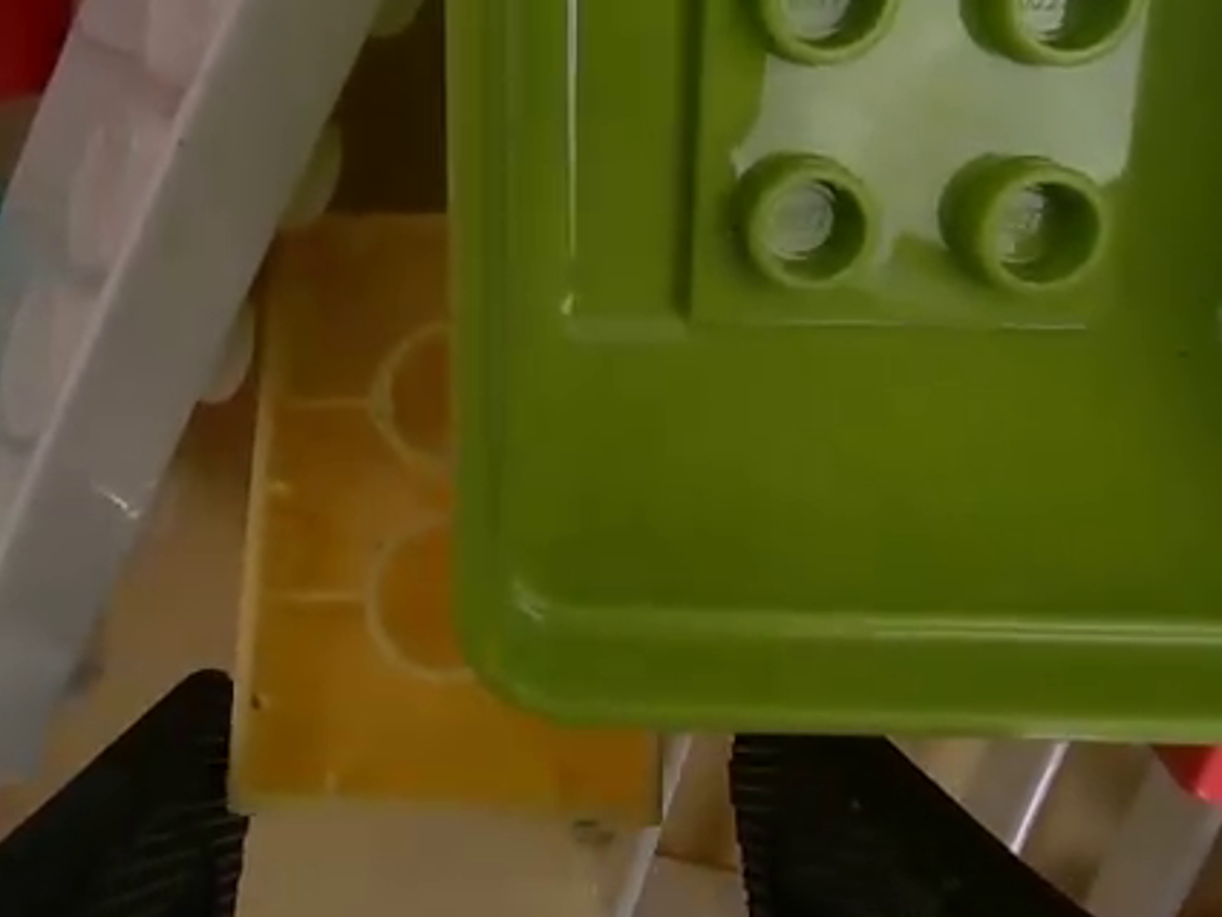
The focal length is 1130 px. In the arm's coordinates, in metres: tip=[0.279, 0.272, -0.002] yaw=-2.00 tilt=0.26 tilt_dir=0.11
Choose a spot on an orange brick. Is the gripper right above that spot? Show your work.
Orange brick: at (335, 612)
Where the gripper would land: (494, 728)
Error right in the image ~ -0.011 m
Error up in the image ~ 0.015 m
Image right, in the arm's axes = (cos(yaw), sin(yaw)) = (cos(-2.00), sin(-2.00)) = (-0.416, -0.909)
Image up, in the arm's axes = (-sin(yaw), cos(yaw)) = (0.909, -0.416)
Move = error right * image right + error up * image up = -0.011 * (-0.416, -0.909) + 0.015 * (0.909, -0.416) = (0.018, 0.004) m
Goal = tip + move = (0.279, 0.272) + (0.018, 0.004) = (0.297, 0.276) m
Length of the move = sqrt(0.018**2 + 0.004**2) = 0.018 m
Lined up (within 0.02 m)? 0.018 < 0.02, so yes
